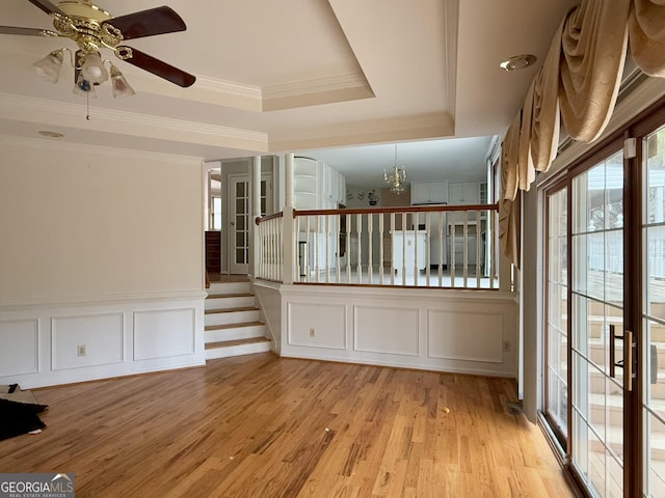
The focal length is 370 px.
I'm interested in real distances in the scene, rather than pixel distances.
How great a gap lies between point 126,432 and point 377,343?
2.61m

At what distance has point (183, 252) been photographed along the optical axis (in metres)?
4.43

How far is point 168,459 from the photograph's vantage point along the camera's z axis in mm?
2441

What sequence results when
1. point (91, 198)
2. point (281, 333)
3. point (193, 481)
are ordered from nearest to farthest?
point (193, 481), point (91, 198), point (281, 333)

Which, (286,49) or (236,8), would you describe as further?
(286,49)

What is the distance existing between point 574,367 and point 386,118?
259cm

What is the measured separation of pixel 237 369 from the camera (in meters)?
4.26

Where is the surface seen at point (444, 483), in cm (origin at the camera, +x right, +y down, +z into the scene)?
(66, 138, 220)

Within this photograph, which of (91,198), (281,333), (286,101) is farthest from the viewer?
(281,333)

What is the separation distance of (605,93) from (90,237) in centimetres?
442

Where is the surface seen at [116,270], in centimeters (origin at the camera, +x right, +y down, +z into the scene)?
(-236, 23, 408)

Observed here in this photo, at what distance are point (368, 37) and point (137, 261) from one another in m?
3.38

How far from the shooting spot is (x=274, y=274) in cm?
510

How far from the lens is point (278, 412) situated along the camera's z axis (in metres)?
3.15

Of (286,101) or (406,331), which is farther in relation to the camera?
(406,331)

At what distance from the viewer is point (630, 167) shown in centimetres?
156

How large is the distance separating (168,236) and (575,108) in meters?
4.11

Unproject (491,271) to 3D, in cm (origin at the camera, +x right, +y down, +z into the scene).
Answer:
(167, 23, 390)

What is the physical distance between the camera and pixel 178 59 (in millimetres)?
2820

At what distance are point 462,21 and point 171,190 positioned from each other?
361 cm

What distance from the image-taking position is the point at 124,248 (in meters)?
4.11

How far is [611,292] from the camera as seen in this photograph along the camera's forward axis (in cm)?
177

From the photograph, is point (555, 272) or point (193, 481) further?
point (555, 272)
